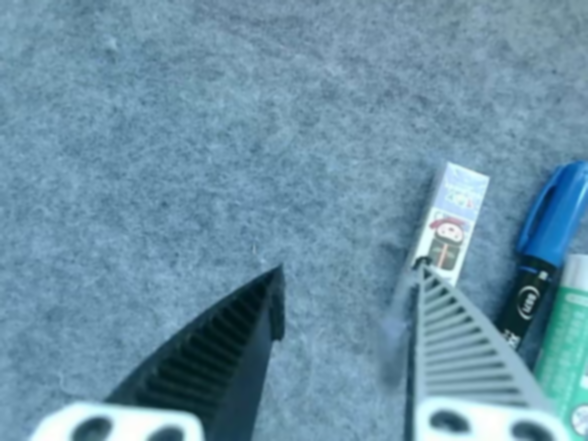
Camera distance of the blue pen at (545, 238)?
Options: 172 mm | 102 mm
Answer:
172 mm
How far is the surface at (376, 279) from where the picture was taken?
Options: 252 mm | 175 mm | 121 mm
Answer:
175 mm
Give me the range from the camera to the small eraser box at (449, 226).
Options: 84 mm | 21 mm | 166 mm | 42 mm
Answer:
166 mm
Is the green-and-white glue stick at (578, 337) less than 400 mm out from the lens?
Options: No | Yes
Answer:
Yes
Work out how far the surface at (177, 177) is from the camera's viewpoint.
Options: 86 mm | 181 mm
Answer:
181 mm
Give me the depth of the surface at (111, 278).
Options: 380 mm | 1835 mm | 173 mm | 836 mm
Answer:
173 mm
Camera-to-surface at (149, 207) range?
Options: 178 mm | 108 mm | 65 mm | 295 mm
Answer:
178 mm
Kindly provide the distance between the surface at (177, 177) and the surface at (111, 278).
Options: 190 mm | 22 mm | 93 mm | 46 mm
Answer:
46 mm
